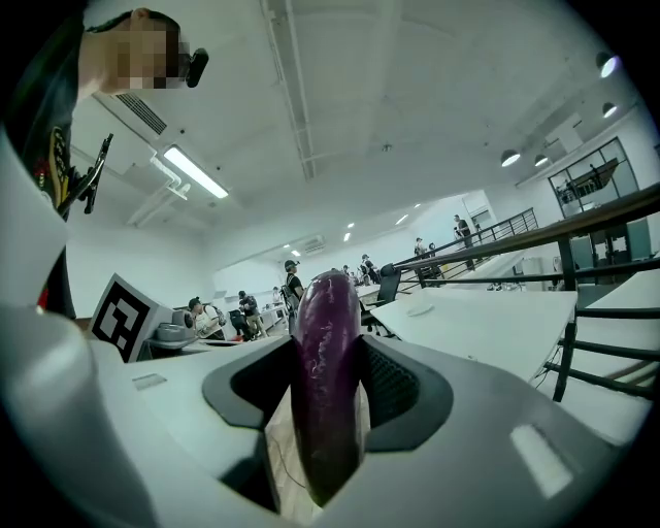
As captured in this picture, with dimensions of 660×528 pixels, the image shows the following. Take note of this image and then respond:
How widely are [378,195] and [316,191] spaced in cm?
144.5

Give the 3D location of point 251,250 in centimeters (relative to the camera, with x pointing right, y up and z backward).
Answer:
(-174.0, 26.1, -322.3)

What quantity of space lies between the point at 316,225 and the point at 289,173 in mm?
1232

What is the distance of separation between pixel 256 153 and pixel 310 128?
0.992m

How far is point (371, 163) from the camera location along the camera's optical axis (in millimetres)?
3290

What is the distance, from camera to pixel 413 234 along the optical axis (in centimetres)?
508.4

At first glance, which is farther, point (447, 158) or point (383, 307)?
point (447, 158)

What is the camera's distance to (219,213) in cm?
309.0

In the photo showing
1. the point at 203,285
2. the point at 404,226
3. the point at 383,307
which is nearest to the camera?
the point at 383,307

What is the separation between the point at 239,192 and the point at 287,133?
5.170 ft

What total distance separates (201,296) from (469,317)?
4015 mm

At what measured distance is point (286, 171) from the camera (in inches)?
111.58

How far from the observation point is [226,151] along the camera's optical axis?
1859 mm

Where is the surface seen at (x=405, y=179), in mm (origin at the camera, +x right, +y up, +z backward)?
(1857, 2006, -3333)

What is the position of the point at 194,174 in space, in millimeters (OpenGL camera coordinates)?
(-1781, 1147, -1500)

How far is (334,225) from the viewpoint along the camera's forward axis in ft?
10.870

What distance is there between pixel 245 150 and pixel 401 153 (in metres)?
3.525

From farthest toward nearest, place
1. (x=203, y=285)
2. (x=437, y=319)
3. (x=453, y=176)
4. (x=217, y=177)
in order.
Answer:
(x=453, y=176) → (x=203, y=285) → (x=217, y=177) → (x=437, y=319)

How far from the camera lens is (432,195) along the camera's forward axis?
336.8cm

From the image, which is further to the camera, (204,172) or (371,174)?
(371,174)

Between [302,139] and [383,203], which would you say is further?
[383,203]

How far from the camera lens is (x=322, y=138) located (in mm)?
2347

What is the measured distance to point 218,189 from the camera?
6.378ft
